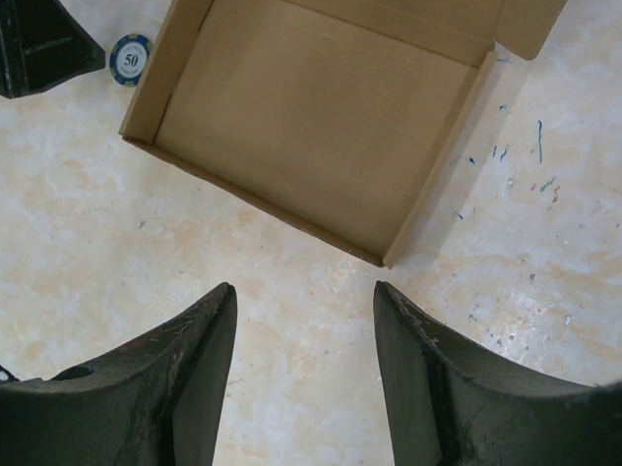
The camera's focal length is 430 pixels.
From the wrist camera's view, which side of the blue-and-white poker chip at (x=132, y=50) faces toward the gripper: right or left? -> right
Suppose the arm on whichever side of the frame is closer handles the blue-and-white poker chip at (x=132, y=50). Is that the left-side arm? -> yes
